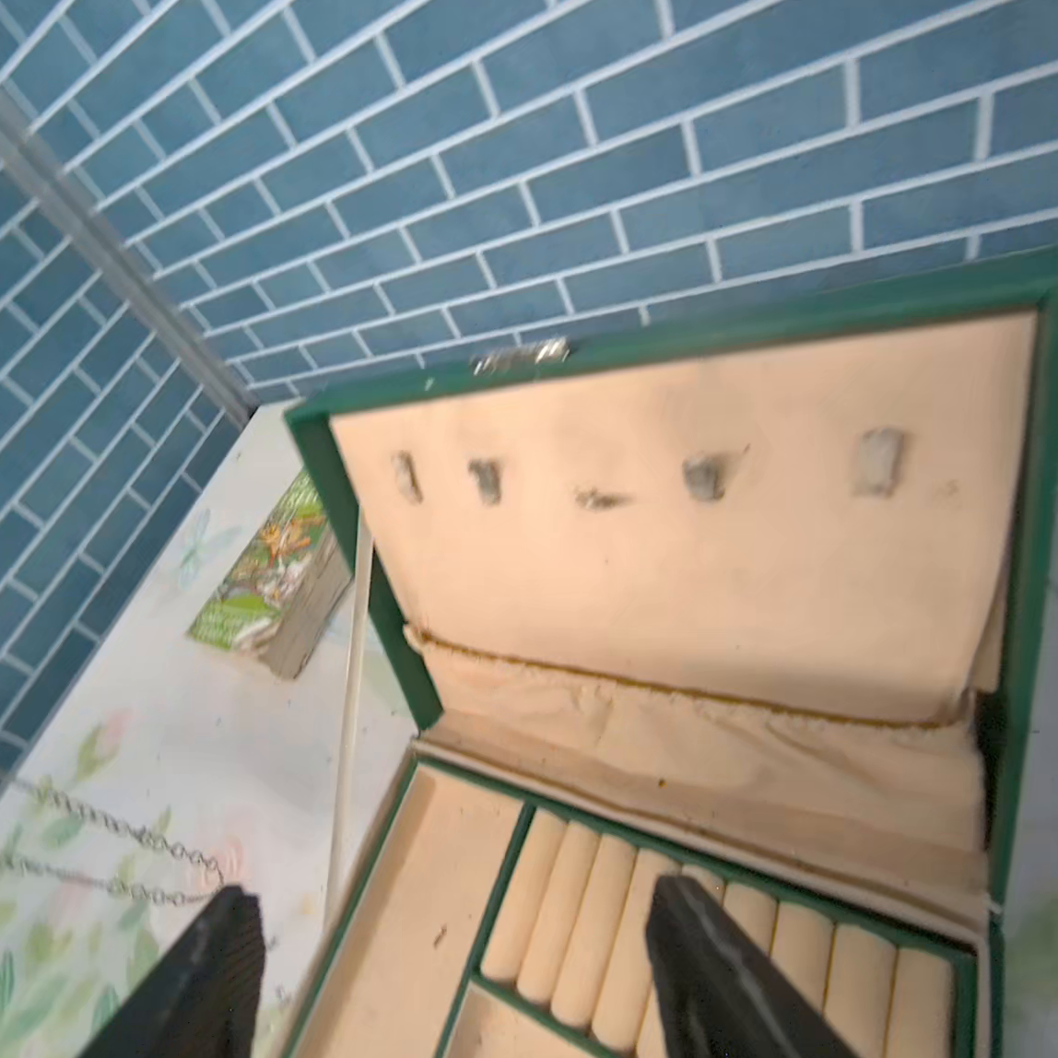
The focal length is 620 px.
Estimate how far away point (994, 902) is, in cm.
18.9
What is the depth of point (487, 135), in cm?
47.6
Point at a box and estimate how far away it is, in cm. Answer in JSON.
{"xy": [711, 533], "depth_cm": 19.9}
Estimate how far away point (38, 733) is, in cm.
67.4
